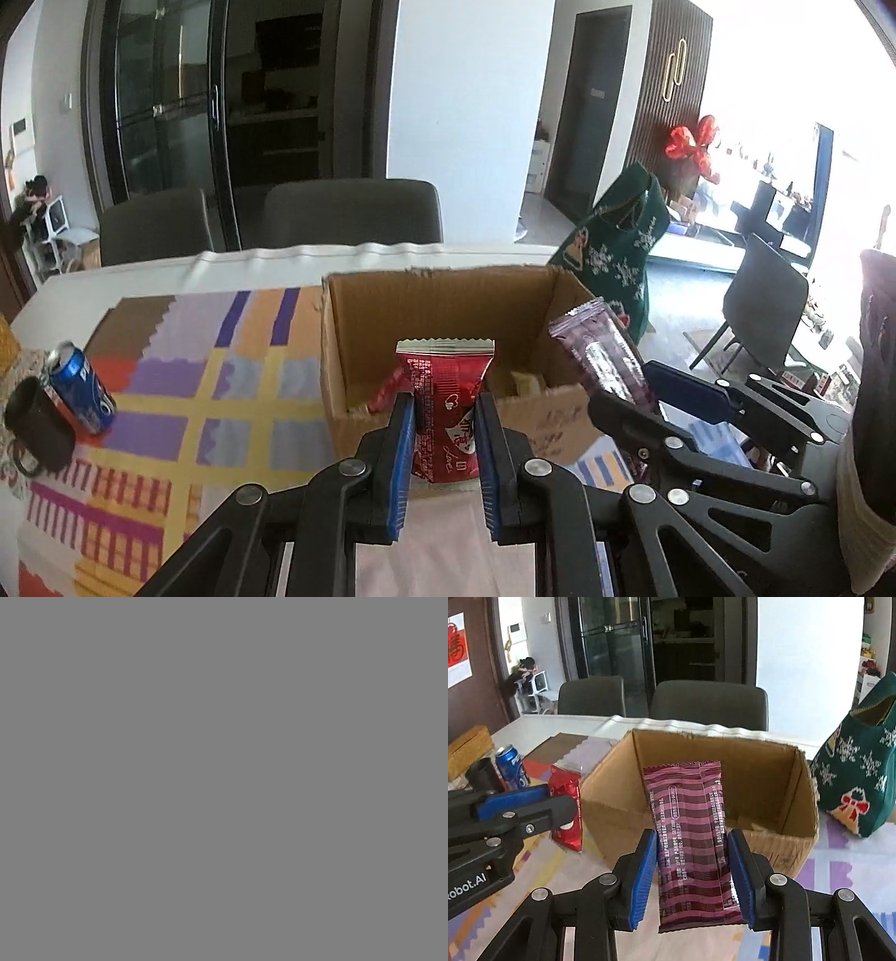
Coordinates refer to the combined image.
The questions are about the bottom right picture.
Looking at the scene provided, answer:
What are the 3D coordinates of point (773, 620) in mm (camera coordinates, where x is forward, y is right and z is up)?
(939, 515, 829)

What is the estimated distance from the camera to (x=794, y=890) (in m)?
0.065

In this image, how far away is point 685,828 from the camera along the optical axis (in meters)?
0.115

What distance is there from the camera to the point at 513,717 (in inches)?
74.94

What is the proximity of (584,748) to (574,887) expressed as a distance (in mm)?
420

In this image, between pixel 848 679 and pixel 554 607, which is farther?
pixel 554 607

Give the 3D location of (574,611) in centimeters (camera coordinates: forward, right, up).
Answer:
(142.5, -83.3, 134.1)

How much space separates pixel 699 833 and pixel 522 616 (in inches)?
101.57

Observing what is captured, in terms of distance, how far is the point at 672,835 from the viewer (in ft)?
0.372

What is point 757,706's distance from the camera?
0.619 metres

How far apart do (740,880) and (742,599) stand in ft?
4.791

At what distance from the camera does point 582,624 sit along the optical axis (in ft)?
4.966

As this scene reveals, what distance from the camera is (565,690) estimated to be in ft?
3.086

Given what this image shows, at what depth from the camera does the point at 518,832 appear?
86mm

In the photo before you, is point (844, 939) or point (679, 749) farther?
point (679, 749)

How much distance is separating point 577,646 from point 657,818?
2.037m

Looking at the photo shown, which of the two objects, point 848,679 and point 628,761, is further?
point 848,679
